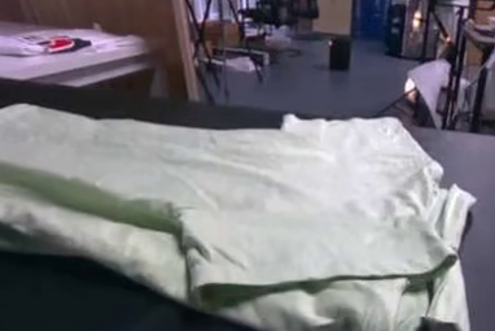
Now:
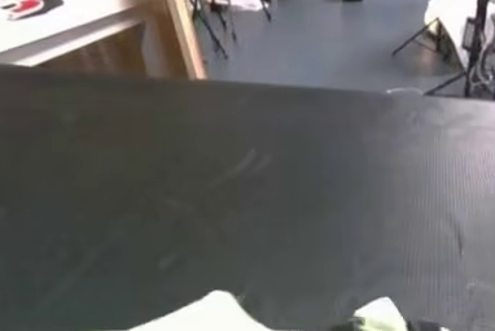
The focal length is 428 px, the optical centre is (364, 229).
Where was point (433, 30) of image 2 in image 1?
[411, 98]
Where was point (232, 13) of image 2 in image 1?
[226, 73]
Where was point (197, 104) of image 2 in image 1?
[210, 118]
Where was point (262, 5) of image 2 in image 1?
[255, 68]
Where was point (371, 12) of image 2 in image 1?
[355, 80]
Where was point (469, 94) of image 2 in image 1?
hidden
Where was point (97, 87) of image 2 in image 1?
[127, 103]
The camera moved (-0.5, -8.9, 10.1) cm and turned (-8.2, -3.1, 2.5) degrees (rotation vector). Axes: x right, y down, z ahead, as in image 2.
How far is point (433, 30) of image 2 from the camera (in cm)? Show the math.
In image 1: (411, 98)
Lens distortion: small
Without the rotation = (411, 98) rotated by (8.2, 3.1, -2.5) degrees = (430, 24)
Disparity in y = 24 - 30 = -6 px, too small to triangulate
Depth by eye ≈ 332.3 cm
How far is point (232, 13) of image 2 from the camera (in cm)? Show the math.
In image 1: (226, 73)
Lens distortion: small
Without the rotation = (226, 73) rotated by (8.2, 3.1, -2.5) degrees = (235, 9)
Disparity in y = 9 - 13 = -4 px, too small to triangulate
Depth by eye ≈ 406.4 cm
